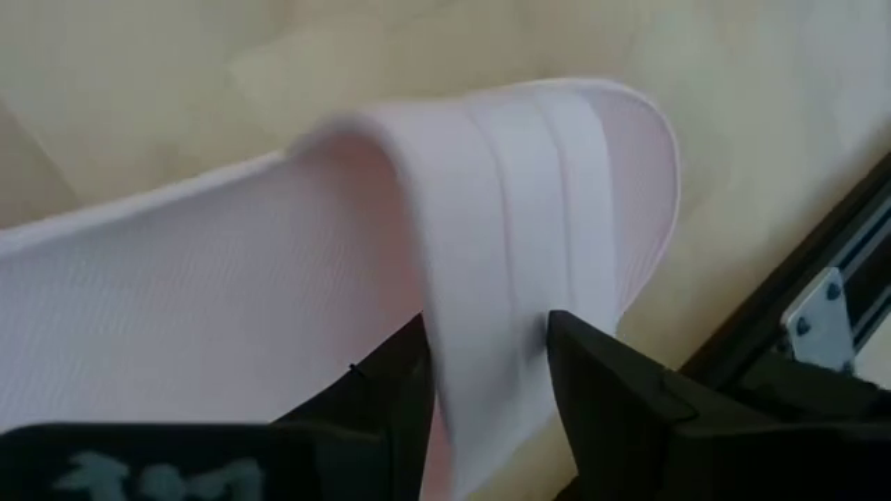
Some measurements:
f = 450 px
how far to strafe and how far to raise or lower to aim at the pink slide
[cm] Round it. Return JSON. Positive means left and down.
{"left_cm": 0, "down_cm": -3}
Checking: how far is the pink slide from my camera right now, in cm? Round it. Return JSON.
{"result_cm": 10}
